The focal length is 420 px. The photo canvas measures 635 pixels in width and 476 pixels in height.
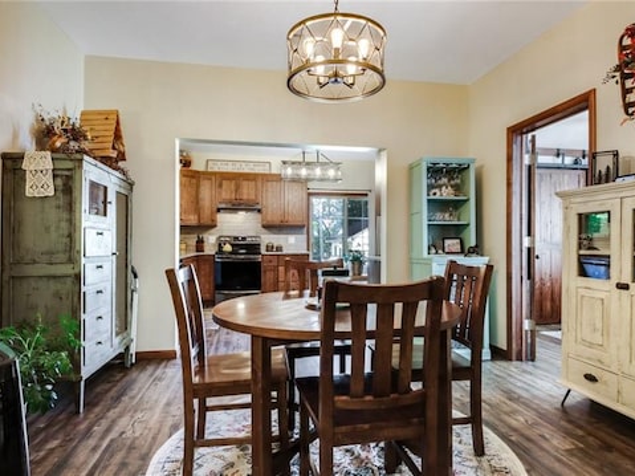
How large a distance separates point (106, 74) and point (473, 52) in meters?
3.23

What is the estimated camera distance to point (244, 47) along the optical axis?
350 cm

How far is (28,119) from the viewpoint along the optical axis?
2.84 m

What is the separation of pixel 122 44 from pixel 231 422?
122 inches

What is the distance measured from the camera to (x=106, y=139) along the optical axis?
3238 mm

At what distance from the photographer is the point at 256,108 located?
3.94 metres

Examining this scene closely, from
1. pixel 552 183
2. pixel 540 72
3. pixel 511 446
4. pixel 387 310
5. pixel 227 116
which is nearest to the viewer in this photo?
pixel 387 310

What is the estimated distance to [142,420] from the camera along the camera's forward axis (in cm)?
252

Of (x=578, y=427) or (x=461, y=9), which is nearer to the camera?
(x=578, y=427)

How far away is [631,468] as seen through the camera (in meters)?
1.94

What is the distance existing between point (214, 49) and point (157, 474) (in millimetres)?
3154

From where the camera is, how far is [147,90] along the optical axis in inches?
150

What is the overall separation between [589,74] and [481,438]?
8.20 feet

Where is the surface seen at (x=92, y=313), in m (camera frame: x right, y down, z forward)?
(-1.49, 0.50, 2.79)

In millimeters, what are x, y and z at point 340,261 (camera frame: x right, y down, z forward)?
(166, 173, 3006)

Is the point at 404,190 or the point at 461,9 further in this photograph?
the point at 404,190

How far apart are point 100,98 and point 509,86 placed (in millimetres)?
3647

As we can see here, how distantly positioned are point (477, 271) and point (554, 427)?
3.63ft

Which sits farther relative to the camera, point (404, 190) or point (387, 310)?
point (404, 190)

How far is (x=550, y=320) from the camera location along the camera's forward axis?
5466 millimetres

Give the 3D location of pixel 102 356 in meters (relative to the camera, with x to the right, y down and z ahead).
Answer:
(-1.50, 0.83, 2.95)

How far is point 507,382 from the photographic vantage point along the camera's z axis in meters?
3.15

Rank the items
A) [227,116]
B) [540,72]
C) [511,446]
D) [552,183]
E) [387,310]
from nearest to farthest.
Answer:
[387,310] < [511,446] < [540,72] < [227,116] < [552,183]
